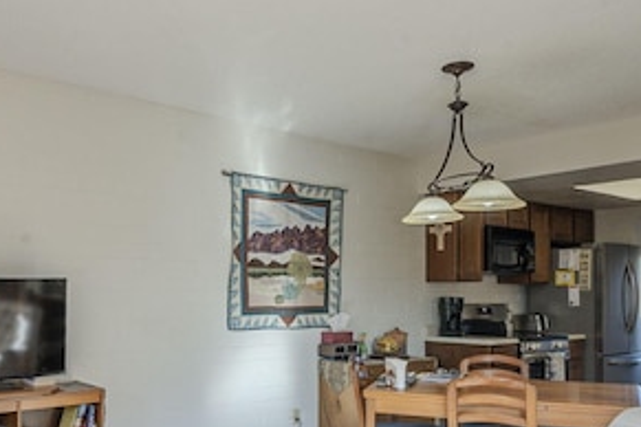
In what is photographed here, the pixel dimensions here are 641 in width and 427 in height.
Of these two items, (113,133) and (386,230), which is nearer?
(113,133)

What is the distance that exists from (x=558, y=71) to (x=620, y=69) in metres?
0.31

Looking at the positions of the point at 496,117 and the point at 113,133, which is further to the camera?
the point at 496,117

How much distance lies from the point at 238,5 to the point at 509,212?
4.20 meters

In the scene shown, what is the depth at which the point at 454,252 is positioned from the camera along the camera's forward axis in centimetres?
612

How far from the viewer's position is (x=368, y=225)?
223 inches

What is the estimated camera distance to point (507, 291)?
6.93 m

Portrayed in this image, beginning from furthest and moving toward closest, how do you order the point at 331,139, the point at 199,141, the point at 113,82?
the point at 331,139 > the point at 199,141 > the point at 113,82

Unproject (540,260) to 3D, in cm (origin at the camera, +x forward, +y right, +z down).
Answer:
(678, 203, 50)

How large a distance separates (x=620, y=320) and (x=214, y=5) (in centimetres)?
579

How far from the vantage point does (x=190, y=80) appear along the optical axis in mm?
3809

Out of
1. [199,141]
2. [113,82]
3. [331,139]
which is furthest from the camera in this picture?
[331,139]

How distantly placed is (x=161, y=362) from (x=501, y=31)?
8.59ft

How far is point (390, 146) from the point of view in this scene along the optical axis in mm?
5663

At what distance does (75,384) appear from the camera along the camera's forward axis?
132 inches

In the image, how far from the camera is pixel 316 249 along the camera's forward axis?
5.16 meters

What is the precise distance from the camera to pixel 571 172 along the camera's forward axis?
5.40 m

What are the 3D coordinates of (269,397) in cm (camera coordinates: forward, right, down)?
(470, -38, 137)

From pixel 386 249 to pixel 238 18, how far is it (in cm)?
315

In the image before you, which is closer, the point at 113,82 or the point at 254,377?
the point at 113,82

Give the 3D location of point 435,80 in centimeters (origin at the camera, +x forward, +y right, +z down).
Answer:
(407, 61, -73)

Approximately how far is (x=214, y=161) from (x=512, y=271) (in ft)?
10.6

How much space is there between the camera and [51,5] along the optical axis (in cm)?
278
